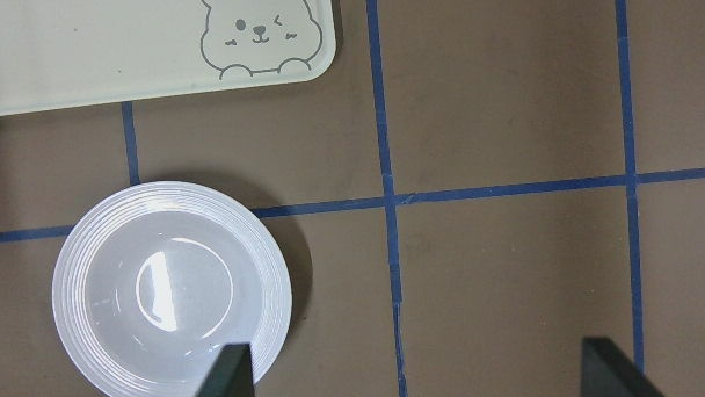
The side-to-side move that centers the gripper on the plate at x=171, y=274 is 21.1 centimetres left.
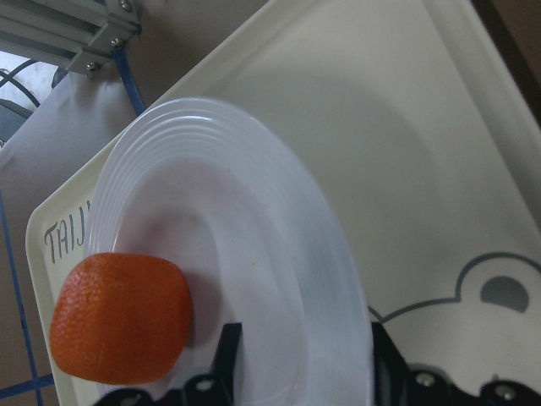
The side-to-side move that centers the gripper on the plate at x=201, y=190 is 5.2 centimetres left.
